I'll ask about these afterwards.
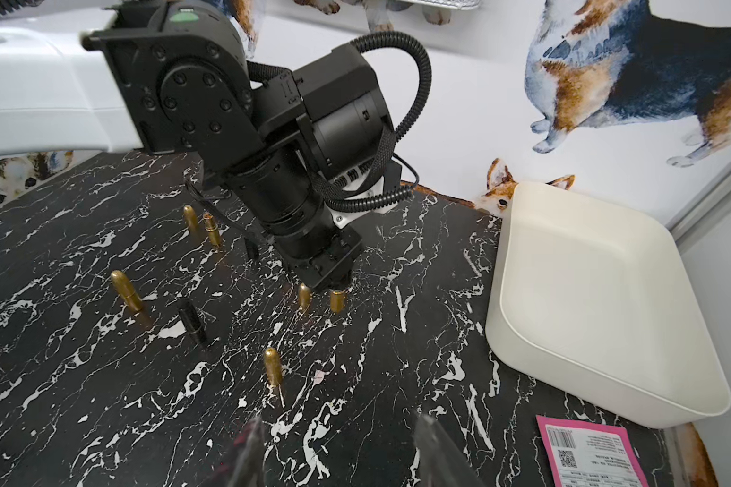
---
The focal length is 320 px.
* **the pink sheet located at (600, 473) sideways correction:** right 29.2 centimeters
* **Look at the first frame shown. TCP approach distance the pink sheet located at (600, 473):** 15.9 centimeters
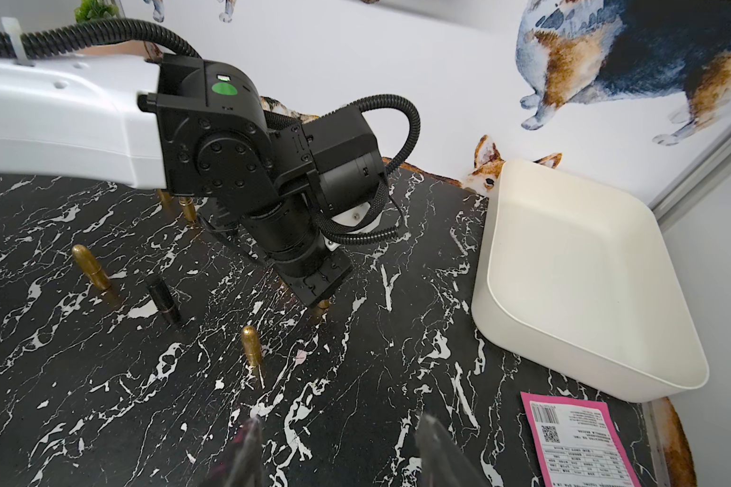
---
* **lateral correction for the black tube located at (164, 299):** left
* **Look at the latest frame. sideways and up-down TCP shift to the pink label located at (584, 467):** right 26.7 centimeters, then down 26.7 centimeters
